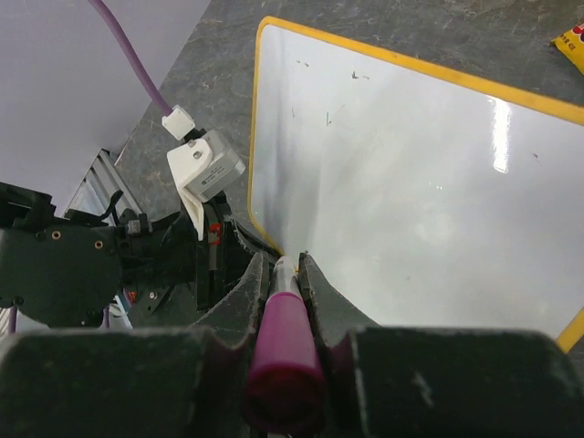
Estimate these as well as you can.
Does the pink-purple marker @ (283, 328) appear closer to the camera than pixel (452, 213) in this picture?
=> Yes
Does pixel (166, 251) appear closer to the camera than pixel (504, 374) in this picture?
=> No
Does pixel (580, 240) appear closer to the camera than pixel (97, 30) in this picture?
=> Yes
Does pixel (236, 251) appear closer to the camera than pixel (529, 295) in this picture?
=> No
